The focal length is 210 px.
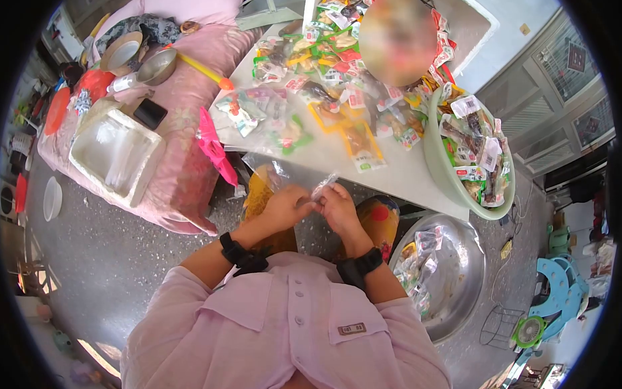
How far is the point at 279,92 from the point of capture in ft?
1.59

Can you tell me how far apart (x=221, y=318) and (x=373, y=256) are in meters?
0.28

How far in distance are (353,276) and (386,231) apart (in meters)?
0.18

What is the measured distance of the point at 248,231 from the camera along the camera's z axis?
0.35 metres

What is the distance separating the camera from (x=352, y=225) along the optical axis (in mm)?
374

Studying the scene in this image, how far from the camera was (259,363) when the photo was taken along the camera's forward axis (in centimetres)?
14.9

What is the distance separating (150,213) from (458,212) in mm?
869

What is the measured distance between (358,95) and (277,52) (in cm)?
26.7

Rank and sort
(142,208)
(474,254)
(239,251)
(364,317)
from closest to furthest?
(364,317) < (239,251) < (142,208) < (474,254)

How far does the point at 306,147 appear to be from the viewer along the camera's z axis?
0.46m

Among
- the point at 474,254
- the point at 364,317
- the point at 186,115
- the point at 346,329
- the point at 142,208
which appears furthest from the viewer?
the point at 474,254

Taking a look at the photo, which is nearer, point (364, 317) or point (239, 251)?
point (364, 317)

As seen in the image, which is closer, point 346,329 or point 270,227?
point 346,329

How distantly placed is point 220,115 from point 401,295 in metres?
0.59

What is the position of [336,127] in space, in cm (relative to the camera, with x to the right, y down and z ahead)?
(6.2, -16.3, 47.6)

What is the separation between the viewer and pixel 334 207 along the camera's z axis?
0.38 meters

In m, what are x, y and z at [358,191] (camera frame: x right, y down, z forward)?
(0.222, -0.014, 0.939)

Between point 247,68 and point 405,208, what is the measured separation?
0.68 m

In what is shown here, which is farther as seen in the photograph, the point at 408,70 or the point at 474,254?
the point at 474,254

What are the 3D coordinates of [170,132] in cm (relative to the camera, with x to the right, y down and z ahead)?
(-40.5, -17.7, 47.1)

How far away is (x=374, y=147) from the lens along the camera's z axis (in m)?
0.47

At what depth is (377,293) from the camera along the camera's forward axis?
340 mm

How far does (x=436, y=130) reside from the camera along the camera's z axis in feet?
1.22
